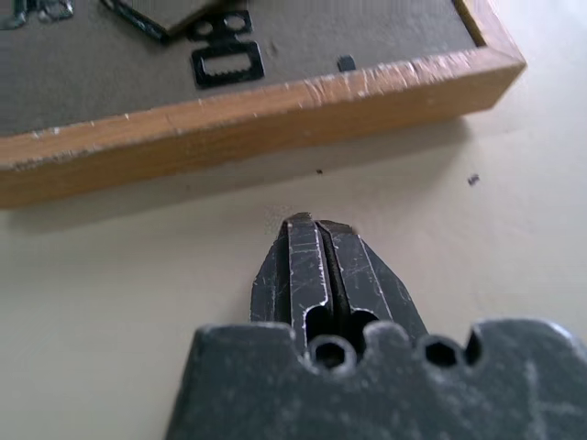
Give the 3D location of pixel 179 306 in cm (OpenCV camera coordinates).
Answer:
(-3.2, 2.5, 10.4)

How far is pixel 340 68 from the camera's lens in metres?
0.109

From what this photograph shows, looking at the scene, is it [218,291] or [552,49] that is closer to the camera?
[218,291]

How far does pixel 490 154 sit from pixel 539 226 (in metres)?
0.029

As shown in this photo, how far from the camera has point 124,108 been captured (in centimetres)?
10.4

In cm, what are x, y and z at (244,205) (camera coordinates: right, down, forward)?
(-1.4, -0.4, 11.7)

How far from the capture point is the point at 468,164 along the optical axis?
124 millimetres

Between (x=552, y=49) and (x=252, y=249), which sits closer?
(x=252, y=249)

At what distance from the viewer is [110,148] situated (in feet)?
0.325

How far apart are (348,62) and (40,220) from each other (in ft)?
0.353

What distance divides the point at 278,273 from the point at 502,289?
75 mm

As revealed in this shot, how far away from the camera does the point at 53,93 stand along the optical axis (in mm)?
106

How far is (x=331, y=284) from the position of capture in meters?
0.071

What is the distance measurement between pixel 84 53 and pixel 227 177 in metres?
0.058

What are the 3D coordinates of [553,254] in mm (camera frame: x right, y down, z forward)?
(83, 11, 112)

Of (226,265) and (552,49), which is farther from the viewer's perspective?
(552,49)

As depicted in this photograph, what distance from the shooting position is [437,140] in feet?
0.417

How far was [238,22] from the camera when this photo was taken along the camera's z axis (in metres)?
0.116

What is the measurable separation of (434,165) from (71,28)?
0.418 ft

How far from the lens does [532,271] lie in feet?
0.359

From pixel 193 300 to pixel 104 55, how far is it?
81 mm
